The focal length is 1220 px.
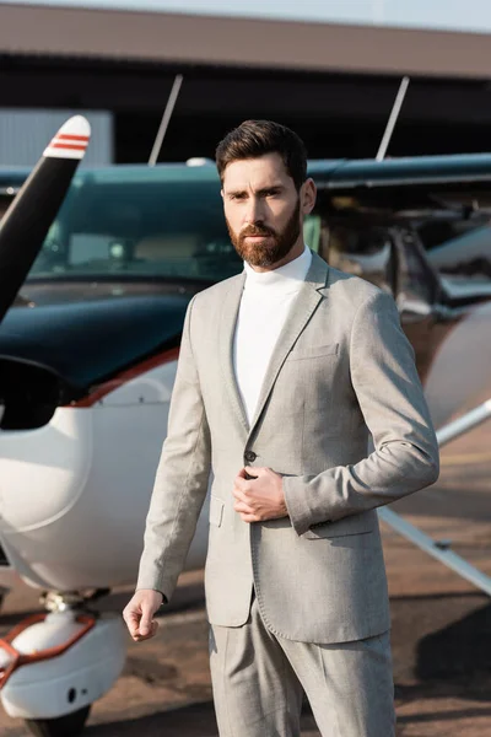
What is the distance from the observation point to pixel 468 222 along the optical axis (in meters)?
6.07

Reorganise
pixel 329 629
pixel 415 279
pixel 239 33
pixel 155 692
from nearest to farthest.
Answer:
1. pixel 329 629
2. pixel 155 692
3. pixel 415 279
4. pixel 239 33

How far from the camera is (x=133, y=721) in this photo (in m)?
4.15

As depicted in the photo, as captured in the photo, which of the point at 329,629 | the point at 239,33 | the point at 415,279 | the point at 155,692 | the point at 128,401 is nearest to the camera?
the point at 329,629

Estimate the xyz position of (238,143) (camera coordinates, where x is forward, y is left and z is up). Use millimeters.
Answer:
(2031, 11, 376)

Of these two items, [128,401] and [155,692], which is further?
[155,692]

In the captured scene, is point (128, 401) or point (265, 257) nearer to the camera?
point (265, 257)

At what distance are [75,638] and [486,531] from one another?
3.62 meters

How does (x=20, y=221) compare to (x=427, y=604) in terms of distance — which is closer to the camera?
(x=20, y=221)

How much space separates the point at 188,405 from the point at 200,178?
9.01 feet

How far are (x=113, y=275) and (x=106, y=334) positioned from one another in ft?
2.64

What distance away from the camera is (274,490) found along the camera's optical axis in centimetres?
197

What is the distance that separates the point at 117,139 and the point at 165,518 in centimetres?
2146

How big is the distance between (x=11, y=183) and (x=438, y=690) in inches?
110

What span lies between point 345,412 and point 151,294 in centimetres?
219

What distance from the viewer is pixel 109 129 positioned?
20391 mm

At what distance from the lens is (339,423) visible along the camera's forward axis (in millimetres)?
2025

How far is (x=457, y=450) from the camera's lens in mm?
10086

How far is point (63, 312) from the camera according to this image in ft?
12.5

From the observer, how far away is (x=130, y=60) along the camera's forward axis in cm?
1847

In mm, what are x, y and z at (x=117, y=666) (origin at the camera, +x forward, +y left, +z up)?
(3961, 418, -969)

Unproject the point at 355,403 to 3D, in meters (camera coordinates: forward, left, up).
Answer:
(2.04, -0.18, -0.06)

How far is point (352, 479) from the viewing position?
1943 mm
